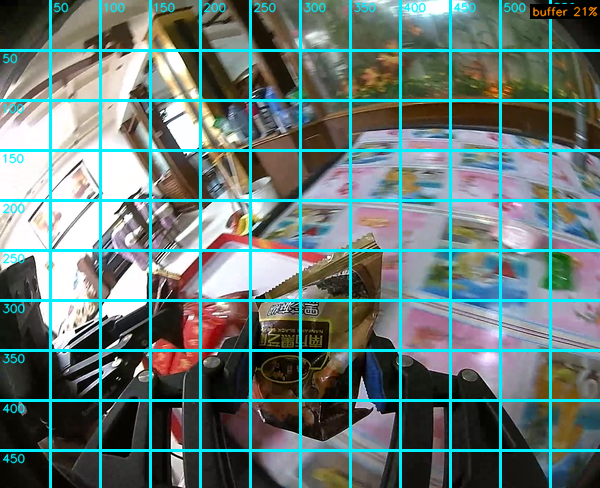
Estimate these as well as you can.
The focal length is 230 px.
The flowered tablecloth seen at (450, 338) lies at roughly 17.0 cm from the camera.
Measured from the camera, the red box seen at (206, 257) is 40.5 cm away.
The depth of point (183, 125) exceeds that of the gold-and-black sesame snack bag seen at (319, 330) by 349.8 cm.
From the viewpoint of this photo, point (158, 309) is 15.6 cm away.
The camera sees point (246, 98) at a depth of 170.2 cm.
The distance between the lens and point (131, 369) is 10.7 cm.
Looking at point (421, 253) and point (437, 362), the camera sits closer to point (437, 362).
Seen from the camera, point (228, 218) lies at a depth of 268.2 cm.
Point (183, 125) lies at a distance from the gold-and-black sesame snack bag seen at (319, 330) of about 506.7 cm.
